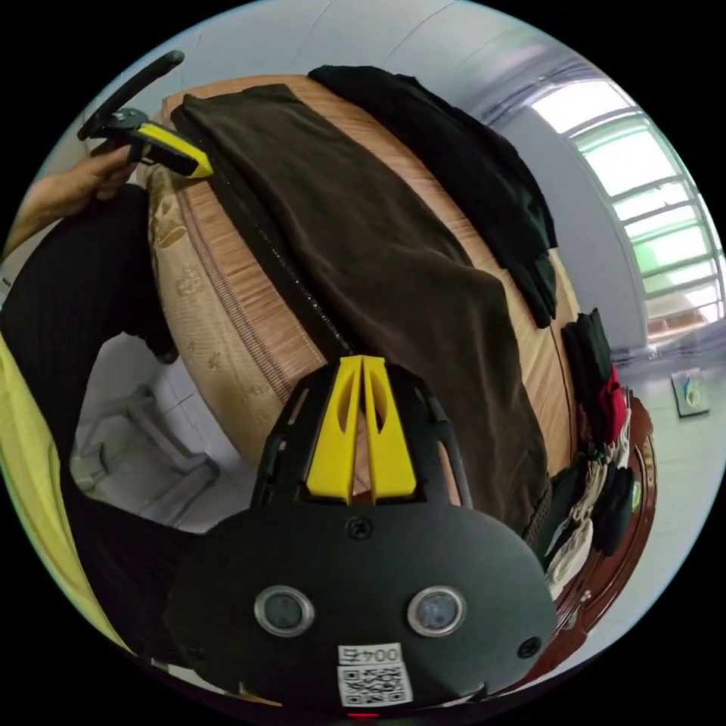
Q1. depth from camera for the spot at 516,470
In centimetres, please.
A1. 31 cm, roughly.

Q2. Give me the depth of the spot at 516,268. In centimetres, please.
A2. Around 43 cm.

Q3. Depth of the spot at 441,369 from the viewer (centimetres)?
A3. Its depth is about 25 cm.

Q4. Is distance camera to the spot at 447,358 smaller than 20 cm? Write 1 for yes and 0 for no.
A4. 0

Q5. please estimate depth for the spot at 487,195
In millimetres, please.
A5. Close to 341 mm.

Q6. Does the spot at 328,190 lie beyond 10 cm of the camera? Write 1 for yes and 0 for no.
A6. 1

